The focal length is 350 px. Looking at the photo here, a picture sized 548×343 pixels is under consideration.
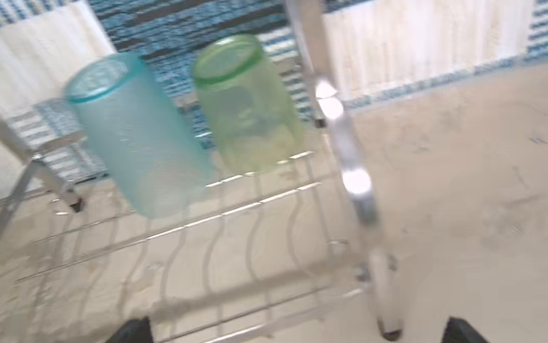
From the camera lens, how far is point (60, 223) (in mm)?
440

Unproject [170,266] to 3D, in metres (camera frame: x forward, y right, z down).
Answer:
(0.347, -0.098, 0.084)

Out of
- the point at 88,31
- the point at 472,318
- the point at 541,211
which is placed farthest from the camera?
the point at 88,31

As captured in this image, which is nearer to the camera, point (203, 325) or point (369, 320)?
point (369, 320)

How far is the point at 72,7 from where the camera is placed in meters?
0.362

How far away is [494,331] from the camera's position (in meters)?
0.229

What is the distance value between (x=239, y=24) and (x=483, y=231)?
0.994 feet

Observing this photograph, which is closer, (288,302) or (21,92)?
(288,302)

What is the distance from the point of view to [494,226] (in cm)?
27.2

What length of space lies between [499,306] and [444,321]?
3.9 centimetres

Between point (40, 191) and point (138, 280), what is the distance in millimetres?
255

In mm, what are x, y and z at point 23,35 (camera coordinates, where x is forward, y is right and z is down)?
(380, -265, -137)

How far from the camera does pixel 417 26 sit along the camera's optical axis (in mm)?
378

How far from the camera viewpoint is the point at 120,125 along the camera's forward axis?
256 millimetres

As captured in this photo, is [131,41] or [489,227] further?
[131,41]

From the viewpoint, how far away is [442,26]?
376 mm

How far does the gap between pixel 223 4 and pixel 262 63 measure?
135mm

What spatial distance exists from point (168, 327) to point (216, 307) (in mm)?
42

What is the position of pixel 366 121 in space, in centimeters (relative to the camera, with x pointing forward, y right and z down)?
(39.3, 10.7, -5.5)

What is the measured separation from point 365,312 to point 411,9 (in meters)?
0.297

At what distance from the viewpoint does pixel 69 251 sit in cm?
40.2

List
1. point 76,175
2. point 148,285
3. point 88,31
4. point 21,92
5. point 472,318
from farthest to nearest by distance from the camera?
point 76,175, point 21,92, point 88,31, point 148,285, point 472,318

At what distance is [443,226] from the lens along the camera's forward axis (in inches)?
11.26
